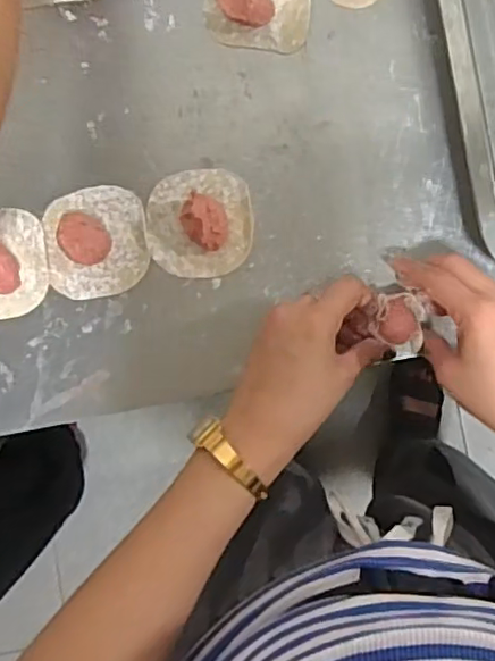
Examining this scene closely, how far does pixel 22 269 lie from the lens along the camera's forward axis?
0.497 meters

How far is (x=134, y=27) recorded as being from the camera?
48.7 cm

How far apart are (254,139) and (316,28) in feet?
0.311

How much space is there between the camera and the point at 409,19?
470 mm

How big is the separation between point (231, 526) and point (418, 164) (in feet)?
0.919

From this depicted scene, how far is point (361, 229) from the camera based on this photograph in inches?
18.84

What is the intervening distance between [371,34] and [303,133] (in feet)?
0.299

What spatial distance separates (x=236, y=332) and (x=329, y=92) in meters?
0.189

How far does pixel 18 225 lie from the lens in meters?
0.499

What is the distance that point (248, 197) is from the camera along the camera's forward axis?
1.573 feet

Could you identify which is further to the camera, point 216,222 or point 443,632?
point 216,222

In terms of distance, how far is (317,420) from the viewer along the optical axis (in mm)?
404

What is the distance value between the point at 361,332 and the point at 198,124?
7.58 inches

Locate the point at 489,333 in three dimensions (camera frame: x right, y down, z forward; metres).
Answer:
(0.143, 0.001, 0.377)

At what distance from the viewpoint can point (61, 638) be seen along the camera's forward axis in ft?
1.131

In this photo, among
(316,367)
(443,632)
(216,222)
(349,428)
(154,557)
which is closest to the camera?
(443,632)

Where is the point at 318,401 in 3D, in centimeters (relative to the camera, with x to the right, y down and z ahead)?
(4.4, 4.2, 40.5)

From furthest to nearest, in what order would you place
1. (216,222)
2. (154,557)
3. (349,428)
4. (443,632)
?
(349,428), (216,222), (154,557), (443,632)

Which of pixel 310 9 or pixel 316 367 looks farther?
pixel 310 9

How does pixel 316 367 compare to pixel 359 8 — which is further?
pixel 359 8

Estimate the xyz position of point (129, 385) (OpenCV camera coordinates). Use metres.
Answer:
(-0.082, 0.038, 0.498)

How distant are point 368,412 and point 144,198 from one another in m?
0.852

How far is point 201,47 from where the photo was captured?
0.482m
